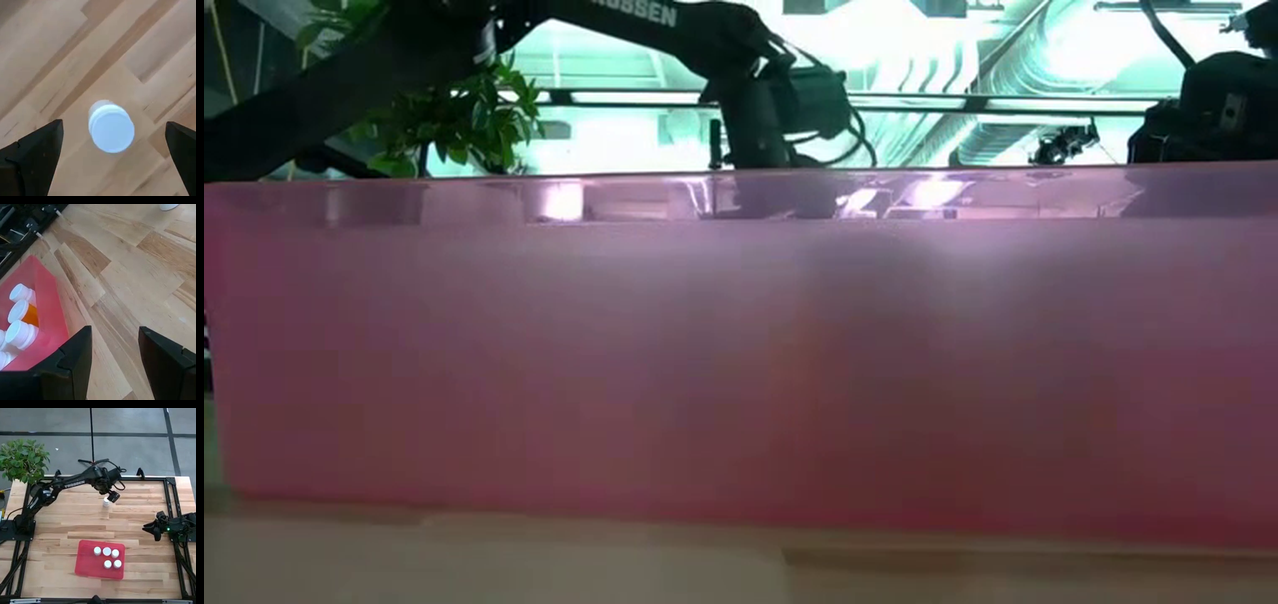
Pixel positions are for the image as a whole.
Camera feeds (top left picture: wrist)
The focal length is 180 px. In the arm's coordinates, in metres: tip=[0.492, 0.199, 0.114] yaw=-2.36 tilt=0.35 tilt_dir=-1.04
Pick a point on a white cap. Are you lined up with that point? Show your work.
White cap: pixel (111, 129)
Going straight down, the gripper lands at: (110, 122)
Gap right in the picture ≈ 0.001 m
Gap up in the picture ≈ -0.006 m
Picture right, in the arm's axes = (cos(yaw), sin(yaw)) = (cos(-2.36), sin(-2.36)) = (-0.710, -0.704)
Picture up, in the arm's axes = (-sin(yaw), cos(yaw)) = (0.704, -0.710)
Move = gap right × picture right + gap up × picture up = 0.001 × (-0.710, -0.704) + (-0.006) × (0.704, -0.710) = (-0.005, 0.004) m
Goal = tip + move = (0.492, 0.199) + (-0.005, 0.004) = (0.487, 0.203) m
Length of the move = √((-0.005)² + 0.004²) = 0.006 m
Lined up (within 0.02 m)? 0.006 < 0.02, so yes
